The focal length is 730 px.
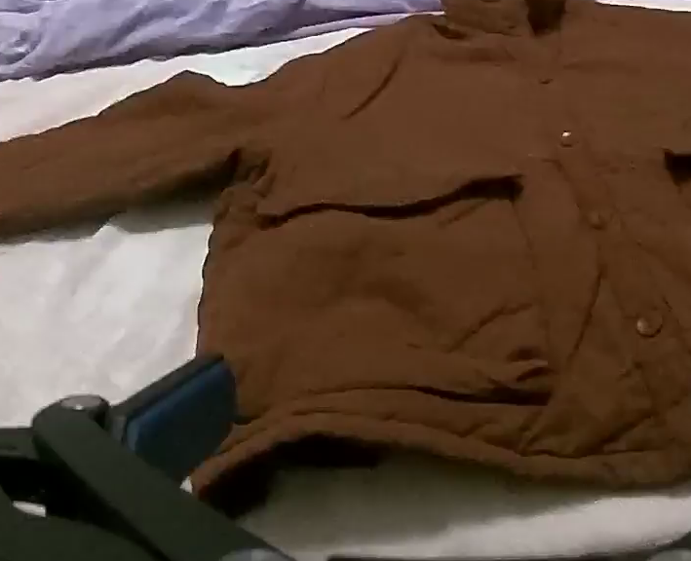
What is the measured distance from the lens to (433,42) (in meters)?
0.68

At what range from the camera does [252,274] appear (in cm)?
44.1

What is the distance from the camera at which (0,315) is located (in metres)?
0.51

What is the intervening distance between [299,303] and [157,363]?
0.10 metres

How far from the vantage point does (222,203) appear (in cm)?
53.0

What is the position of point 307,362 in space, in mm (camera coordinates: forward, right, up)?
(369, -20, -42)

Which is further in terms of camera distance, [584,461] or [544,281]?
[544,281]

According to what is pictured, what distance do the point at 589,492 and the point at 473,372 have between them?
0.08m

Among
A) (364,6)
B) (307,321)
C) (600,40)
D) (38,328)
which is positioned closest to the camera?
(307,321)

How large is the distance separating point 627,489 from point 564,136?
303 mm

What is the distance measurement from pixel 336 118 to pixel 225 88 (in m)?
0.14

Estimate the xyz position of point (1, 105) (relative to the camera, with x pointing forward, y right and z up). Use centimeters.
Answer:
(80.3, -42.8, 19.6)

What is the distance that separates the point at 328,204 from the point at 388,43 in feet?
0.96

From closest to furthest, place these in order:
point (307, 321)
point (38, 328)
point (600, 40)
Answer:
point (307, 321) < point (38, 328) < point (600, 40)

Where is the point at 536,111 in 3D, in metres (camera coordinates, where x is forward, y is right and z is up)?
(0.566, 0.154, 0.137)

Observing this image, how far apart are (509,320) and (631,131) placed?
0.23m

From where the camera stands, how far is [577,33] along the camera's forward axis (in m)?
0.67

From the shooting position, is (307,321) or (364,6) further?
(364,6)

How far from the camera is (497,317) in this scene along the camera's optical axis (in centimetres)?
39.9

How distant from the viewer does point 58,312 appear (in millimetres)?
498

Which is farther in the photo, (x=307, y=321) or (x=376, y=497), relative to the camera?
(x=307, y=321)

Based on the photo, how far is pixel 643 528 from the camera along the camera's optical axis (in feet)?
0.99

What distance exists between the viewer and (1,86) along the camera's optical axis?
2.795ft
